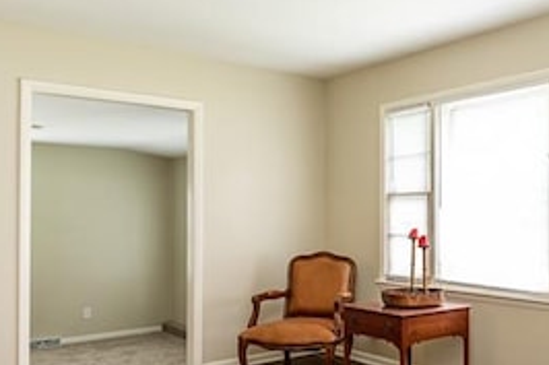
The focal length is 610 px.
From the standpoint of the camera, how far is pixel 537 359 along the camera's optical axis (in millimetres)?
3368

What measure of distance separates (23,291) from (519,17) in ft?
11.4

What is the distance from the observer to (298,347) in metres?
4.08

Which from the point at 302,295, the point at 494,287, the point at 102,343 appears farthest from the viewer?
the point at 102,343

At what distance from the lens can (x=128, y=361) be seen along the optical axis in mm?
5534

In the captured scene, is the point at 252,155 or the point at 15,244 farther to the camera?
the point at 252,155

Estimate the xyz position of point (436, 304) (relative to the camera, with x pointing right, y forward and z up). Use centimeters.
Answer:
(99, 359, -75)

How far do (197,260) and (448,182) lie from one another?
196cm

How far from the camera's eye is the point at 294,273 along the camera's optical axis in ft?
15.9

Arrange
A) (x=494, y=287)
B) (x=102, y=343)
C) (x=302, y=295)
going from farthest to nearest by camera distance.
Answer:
(x=102, y=343) > (x=302, y=295) > (x=494, y=287)

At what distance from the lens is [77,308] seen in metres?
7.26

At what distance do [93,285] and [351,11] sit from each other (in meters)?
4.97

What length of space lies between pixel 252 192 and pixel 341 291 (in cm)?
107

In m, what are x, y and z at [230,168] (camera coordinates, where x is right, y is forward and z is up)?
(-0.30, 4.95, 0.10)

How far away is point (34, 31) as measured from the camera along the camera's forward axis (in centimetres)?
437

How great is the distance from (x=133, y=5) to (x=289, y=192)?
197 centimetres

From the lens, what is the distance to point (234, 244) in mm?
4923

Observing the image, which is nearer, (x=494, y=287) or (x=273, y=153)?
(x=494, y=287)

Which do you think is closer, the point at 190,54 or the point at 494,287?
the point at 494,287

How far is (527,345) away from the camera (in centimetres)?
345

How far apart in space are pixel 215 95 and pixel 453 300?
2.36 meters

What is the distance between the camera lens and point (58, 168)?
7502 millimetres

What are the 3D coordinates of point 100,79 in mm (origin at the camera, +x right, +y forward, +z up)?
(-1100, 4532, 670)
